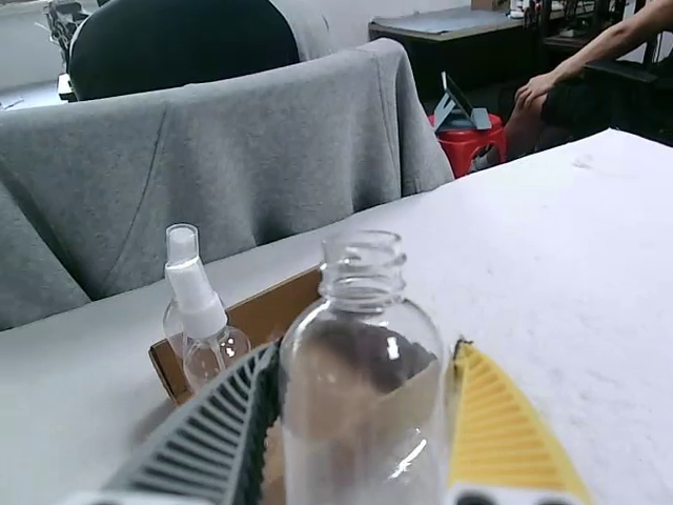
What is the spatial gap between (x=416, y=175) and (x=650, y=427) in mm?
367

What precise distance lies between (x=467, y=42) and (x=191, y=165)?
193.6 cm

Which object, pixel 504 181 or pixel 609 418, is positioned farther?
pixel 504 181

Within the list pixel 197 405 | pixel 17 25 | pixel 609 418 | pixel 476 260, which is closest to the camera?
pixel 197 405

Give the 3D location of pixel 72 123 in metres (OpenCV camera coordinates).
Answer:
(-0.241, -0.118, 0.431)

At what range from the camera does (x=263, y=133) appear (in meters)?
0.498

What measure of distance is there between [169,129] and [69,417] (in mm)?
267

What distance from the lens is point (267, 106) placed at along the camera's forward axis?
486mm

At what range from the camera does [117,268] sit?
0.505 m

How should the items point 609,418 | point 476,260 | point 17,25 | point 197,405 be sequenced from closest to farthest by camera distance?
1. point 197,405
2. point 609,418
3. point 476,260
4. point 17,25

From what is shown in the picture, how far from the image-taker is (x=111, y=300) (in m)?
0.505

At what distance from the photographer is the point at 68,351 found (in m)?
0.449

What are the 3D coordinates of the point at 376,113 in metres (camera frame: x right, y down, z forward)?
(0.043, -0.159, 0.538)

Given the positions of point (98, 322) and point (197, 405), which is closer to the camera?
point (197, 405)

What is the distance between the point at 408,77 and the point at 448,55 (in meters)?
1.776

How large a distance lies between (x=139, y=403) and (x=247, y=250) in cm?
21.8

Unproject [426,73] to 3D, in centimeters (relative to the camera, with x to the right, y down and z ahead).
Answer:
(40.5, -83.6, 220.4)

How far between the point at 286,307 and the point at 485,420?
12.89 inches

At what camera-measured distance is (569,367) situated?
1.133ft

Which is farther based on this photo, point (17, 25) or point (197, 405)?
point (17, 25)

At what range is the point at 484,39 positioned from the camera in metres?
2.079

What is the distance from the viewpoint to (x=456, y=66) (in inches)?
84.36

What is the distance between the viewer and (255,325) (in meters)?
0.396
